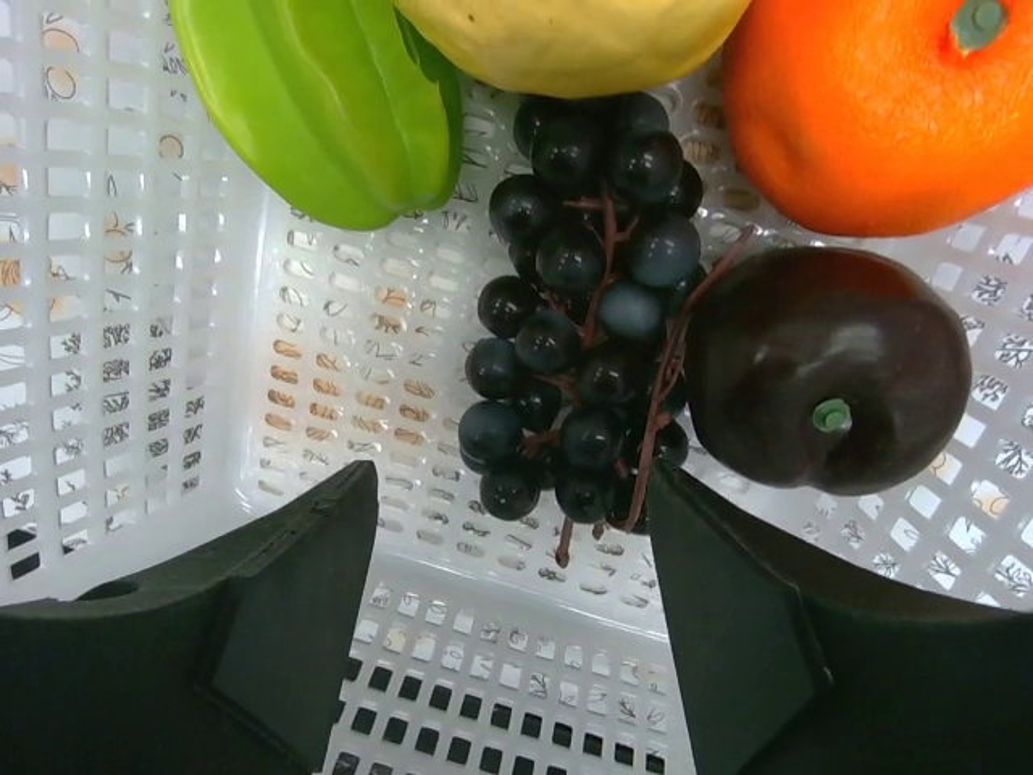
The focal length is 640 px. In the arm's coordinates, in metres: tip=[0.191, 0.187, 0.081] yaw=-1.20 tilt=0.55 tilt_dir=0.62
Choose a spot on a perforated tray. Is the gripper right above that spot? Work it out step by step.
Perforated tray: at (486, 695)
Where the gripper would land: (531, 421)
Error right in the image ≈ -0.014 m
Error up in the image ≈ -0.101 m
Image right, in the arm's axes = (cos(yaw), sin(yaw)) = (cos(-1.20), sin(-1.20)) = (0.362, -0.932)
Image up, in the arm's axes = (-sin(yaw), cos(yaw)) = (0.932, 0.362)
Move = error right * image right + error up * image up = -0.014 * (0.362, -0.932) + (-0.101) * (0.932, 0.362) = (-0.099, -0.024) m
New position = tip + move = (0.191, 0.187) + (-0.099, -0.024) = (0.092, 0.163) m
Distance to move = sqrt((-0.099)^2 + (-0.024)^2) = 0.102 m
Lined up (within 0.02 m)? 0.102 >= 0.02, so no
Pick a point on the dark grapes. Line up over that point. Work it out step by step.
Dark grapes: at (583, 305)
Where the gripper would land: (531, 421)
Error right in the image ≈ 0.014 m
Error up in the image ≈ 0.034 m
Image right, in the arm's axes = (cos(yaw), sin(yaw)) = (cos(-1.20), sin(-1.20)) = (0.362, -0.932)
Image up, in the arm's axes = (-sin(yaw), cos(yaw)) = (0.932, 0.362)
Move = error right * image right + error up * image up = 0.014 * (0.362, -0.932) + 0.034 * (0.932, 0.362) = (0.037, -0.001) m
New position = tip + move = (0.191, 0.187) + (0.037, -0.001) = (0.228, 0.186) m
Distance to move = sqrt(0.037^2 + (-0.001)^2) = 0.037 m
Lined up already (within 0.02 m)? 0.037 >= 0.02, so no
